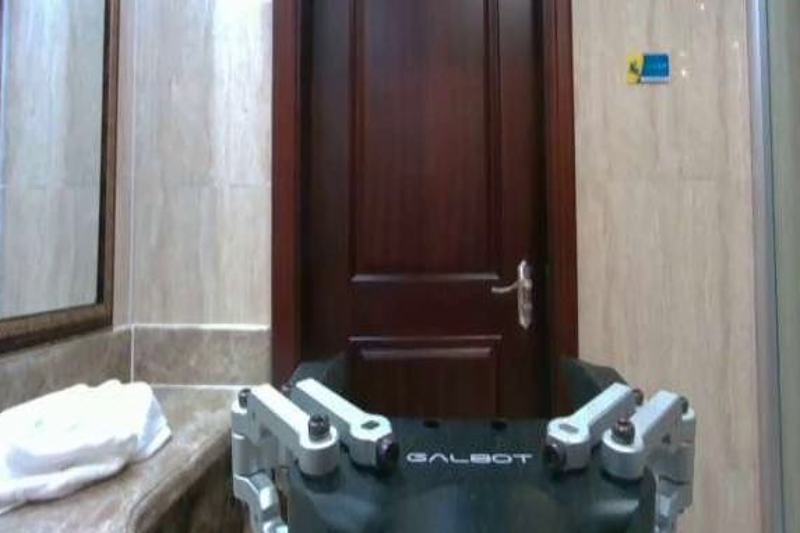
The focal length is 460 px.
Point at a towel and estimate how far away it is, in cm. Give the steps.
Position in the image: (67, 444)
Edge pixels: (48, 394), (79, 488)
Size in the image = sqrt((79 - 48)^2 + (488 - 394)^2) = 99 px
Real size ≈ 16.2 cm
Depth = focal length * real size / size in the image = 460 * 16.2 / 99 = 75.3 cm
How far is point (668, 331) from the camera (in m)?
1.23
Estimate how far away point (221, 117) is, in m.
1.24
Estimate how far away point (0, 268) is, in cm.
118.3
